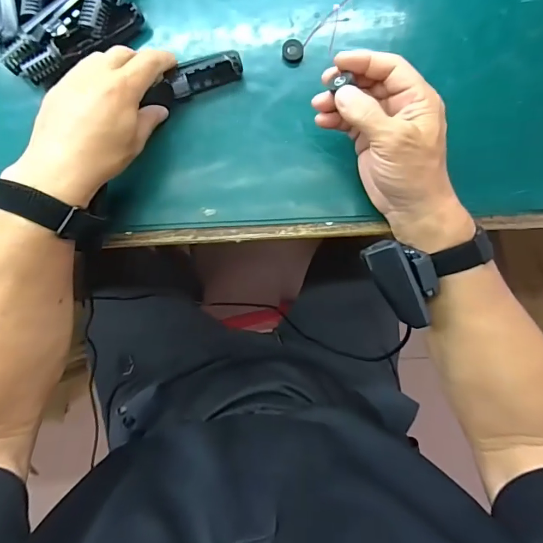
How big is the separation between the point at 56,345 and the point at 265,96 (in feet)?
0.926

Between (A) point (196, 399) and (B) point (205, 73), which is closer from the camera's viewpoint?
(B) point (205, 73)

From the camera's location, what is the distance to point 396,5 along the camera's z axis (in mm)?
377

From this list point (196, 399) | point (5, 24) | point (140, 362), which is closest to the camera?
point (5, 24)

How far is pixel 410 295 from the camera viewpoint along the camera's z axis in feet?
1.068

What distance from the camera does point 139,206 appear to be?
1.287ft

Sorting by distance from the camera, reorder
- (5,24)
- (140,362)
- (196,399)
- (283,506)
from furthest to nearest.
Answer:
(140,362) → (196,399) → (5,24) → (283,506)

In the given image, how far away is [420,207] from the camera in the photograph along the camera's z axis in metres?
0.314

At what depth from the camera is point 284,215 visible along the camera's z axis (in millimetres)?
386

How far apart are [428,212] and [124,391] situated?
1.529 ft

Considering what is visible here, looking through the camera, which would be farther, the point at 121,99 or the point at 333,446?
the point at 333,446

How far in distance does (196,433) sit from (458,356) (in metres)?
0.231

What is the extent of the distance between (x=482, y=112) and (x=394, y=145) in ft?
0.496

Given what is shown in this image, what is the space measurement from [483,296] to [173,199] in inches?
10.93

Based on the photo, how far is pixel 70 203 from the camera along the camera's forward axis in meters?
0.294

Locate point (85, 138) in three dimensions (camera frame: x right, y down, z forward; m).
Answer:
(-0.137, -0.099, 0.290)

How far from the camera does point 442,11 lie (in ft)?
1.218

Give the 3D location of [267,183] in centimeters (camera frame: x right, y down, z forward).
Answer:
(-0.4, -8.5, 38.2)

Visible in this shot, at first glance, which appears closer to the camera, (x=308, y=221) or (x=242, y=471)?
(x=242, y=471)

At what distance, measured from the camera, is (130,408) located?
1.817 feet

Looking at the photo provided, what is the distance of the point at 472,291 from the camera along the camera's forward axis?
1.075 ft

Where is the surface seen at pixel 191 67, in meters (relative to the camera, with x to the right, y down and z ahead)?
(-0.075, -0.191, 0.361)

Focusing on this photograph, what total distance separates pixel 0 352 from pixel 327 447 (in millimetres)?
262
